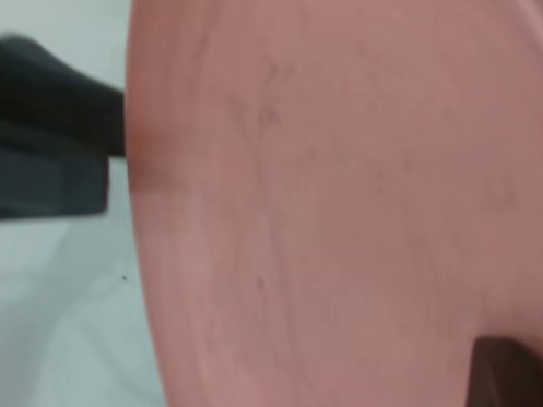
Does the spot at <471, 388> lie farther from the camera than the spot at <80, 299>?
No.

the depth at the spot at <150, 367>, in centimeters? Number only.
43.2

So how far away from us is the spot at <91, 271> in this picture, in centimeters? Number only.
50.5

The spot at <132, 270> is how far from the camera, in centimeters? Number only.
47.3

